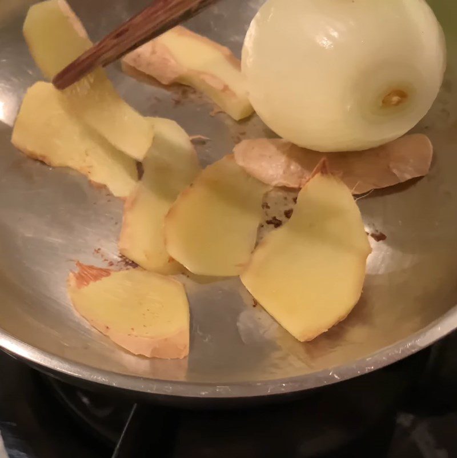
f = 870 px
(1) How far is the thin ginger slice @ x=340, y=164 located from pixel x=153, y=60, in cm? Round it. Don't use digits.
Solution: nine centimetres
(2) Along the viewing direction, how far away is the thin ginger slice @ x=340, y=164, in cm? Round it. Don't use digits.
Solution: thirty-one centimetres
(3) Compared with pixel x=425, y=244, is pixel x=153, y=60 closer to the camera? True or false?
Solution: false
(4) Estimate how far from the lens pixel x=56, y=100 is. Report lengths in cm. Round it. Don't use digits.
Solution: thirty-two centimetres
